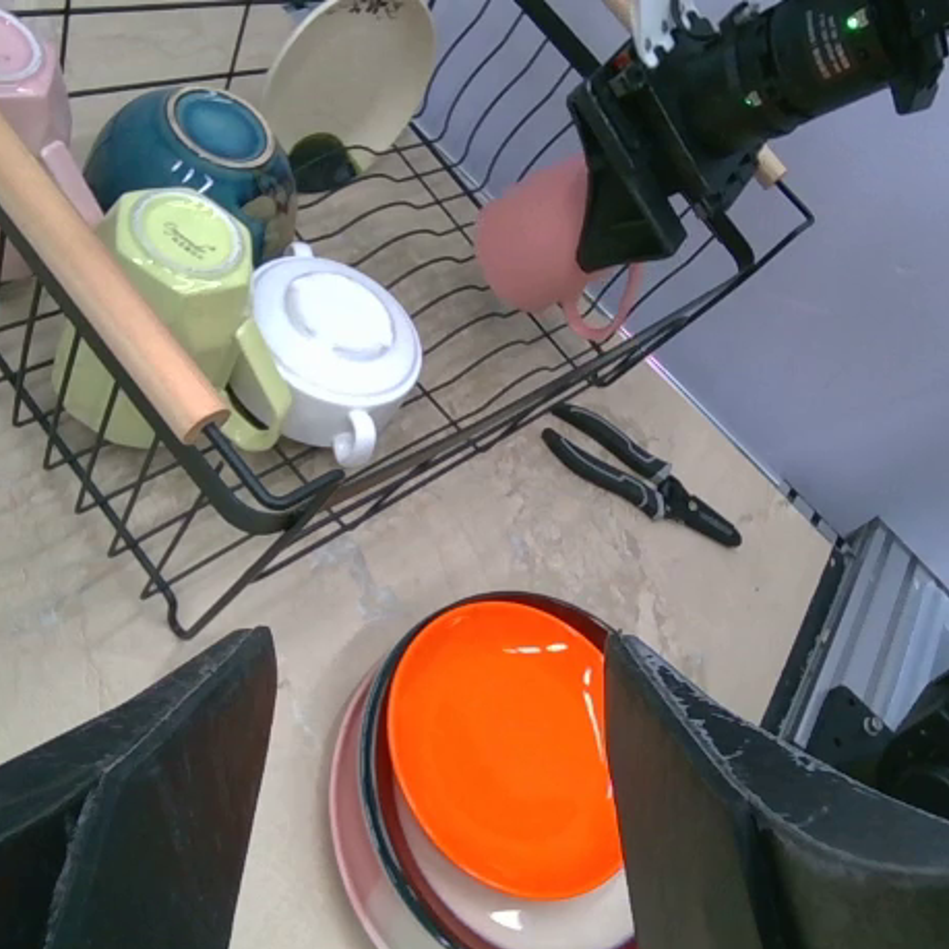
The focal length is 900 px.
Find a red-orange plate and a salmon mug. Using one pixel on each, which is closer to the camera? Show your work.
Red-orange plate: pixel (497, 687), depth: about 46.9 cm
Salmon mug: pixel (532, 222), depth: about 55.0 cm
Depths: 46.9 < 55.0
Closer: red-orange plate
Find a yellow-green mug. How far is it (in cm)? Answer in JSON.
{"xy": [174, 238], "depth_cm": 38.2}
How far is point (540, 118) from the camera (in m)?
0.72
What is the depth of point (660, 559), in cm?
63.7
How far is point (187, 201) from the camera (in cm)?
39.4
